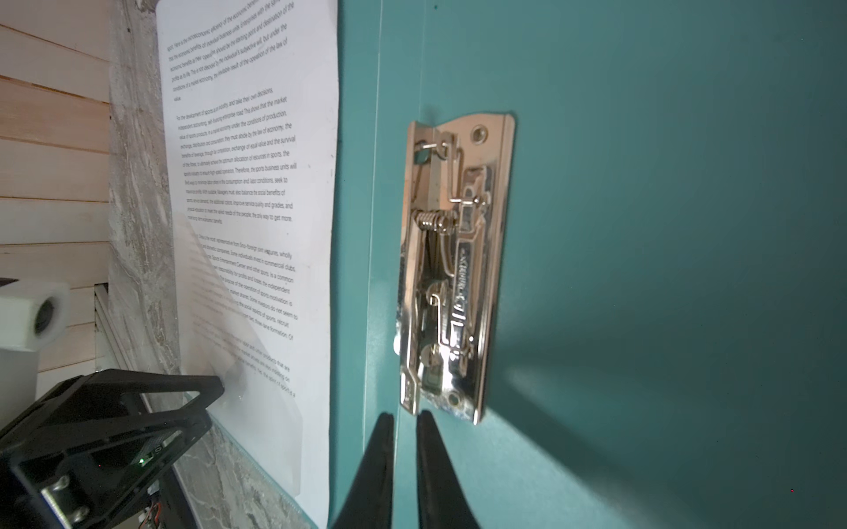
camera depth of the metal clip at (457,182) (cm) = 9.8
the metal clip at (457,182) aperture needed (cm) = 3.4
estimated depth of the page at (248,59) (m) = 0.171
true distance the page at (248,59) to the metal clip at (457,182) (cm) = 15.5
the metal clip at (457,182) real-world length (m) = 0.096
